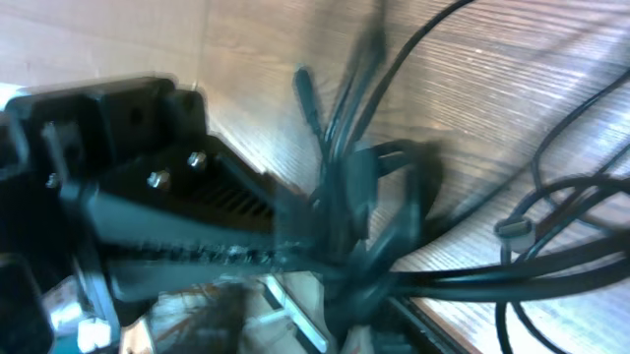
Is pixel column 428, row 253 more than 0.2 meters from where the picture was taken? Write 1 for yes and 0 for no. 1
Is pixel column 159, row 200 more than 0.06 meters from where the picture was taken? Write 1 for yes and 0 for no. 1
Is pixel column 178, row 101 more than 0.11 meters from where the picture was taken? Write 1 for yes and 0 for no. 1
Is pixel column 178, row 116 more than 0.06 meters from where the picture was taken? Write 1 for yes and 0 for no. 1
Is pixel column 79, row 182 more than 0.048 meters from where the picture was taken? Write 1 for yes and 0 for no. 1
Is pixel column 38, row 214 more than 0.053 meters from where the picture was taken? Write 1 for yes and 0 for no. 1
